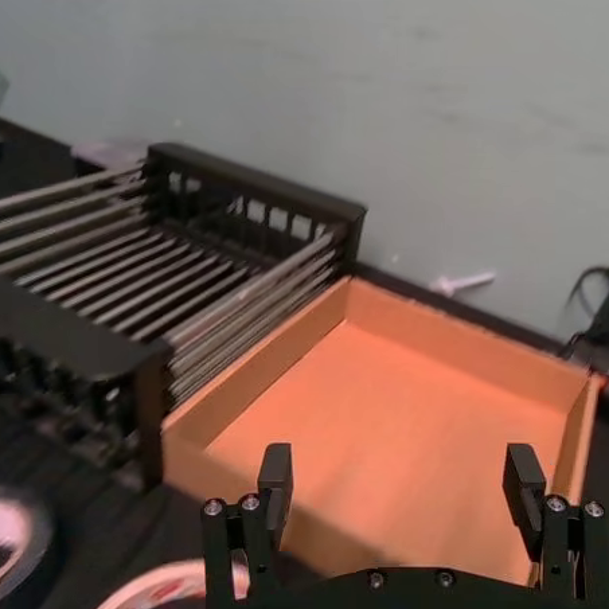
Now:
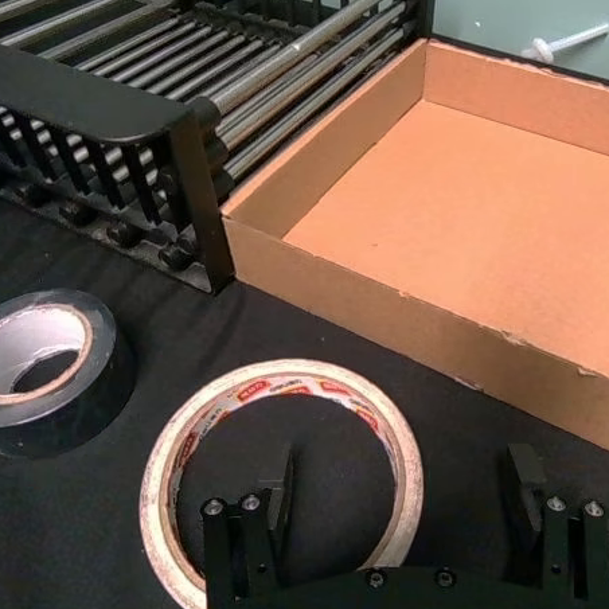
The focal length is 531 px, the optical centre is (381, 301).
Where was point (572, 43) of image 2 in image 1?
[467, 284]
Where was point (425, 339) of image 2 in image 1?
[320, 548]
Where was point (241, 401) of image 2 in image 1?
[153, 600]
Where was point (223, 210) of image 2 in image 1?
[163, 425]
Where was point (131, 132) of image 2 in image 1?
[104, 369]
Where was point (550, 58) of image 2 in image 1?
[450, 293]
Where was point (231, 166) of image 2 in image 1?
[176, 385]
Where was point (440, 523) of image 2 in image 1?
out of view
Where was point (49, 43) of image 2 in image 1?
[31, 247]
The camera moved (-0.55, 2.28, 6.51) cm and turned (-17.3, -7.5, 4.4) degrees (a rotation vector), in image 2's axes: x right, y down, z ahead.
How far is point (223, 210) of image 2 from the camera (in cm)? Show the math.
Same point in image 1: (163, 425)
Lens distortion: small
With the camera's turn undone = (163, 425) rotated by (17.3, 7.5, -4.4) degrees = (249, 273)
Parallax in y = 273 − 210 = 63 px
Pixels from centre = 273 − 301 = -28 px
Depth = (focal length × move down − pixels from centre × move ahead) ÷ parallax = (531 × 2.28 − (-28) × 6.51) ÷ 63 = (1210.68 − (-182.28)) ÷ 63 = 1392.96 ÷ 63 = 22.1 cm
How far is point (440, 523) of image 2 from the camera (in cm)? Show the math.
Same point in image 1: out of view, so can't triangulate
Depth ≈ 17.6 cm
